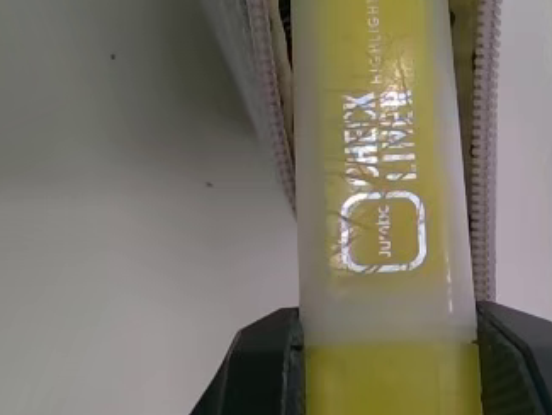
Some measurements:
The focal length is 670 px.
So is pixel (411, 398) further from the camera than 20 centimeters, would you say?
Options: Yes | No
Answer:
No
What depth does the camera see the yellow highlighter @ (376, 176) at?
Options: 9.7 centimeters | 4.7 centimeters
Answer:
9.7 centimeters
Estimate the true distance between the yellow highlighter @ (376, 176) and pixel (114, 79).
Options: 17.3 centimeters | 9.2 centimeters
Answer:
9.2 centimeters
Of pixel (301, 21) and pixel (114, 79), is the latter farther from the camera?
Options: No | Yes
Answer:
Yes
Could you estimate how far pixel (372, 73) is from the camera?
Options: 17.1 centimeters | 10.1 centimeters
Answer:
10.1 centimeters
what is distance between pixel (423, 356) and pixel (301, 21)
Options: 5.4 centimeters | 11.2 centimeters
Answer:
5.4 centimeters
